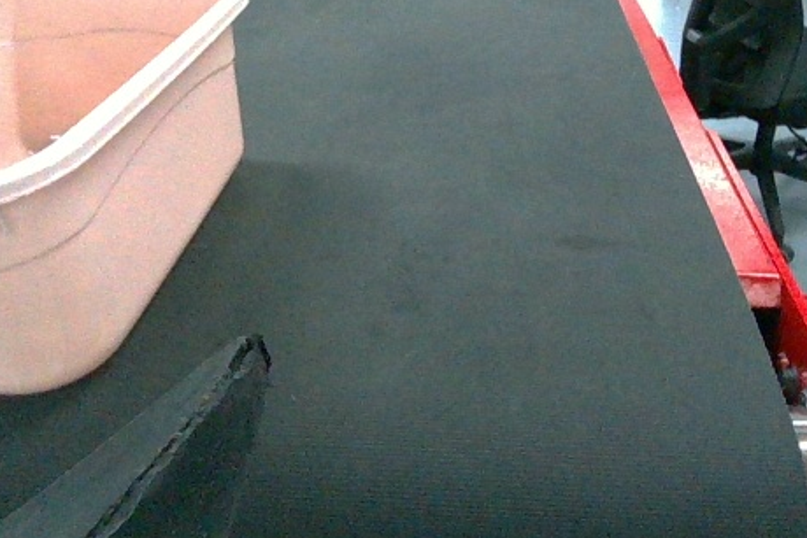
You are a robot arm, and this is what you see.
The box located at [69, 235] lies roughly 31 cm from the fingertips.
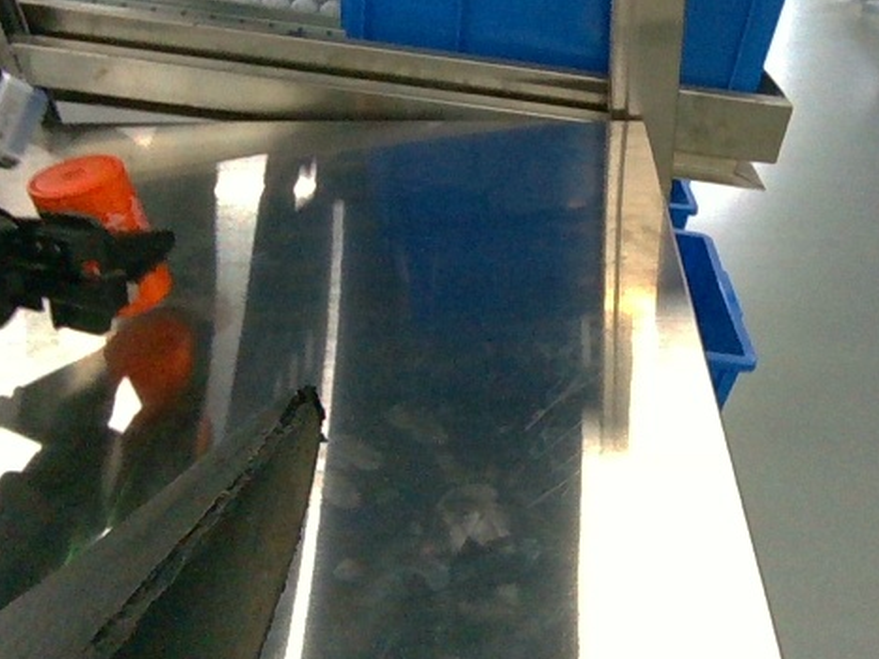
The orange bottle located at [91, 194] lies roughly 40 cm from the fingertips.
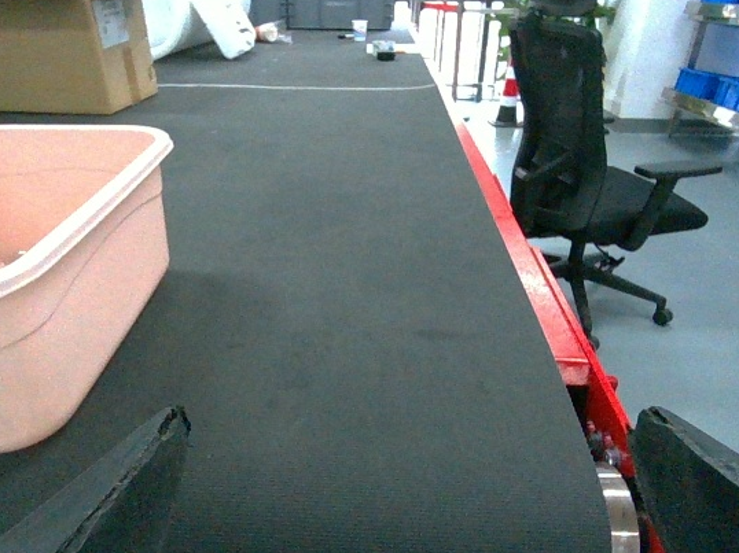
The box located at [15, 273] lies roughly 27 cm from the fingertips.
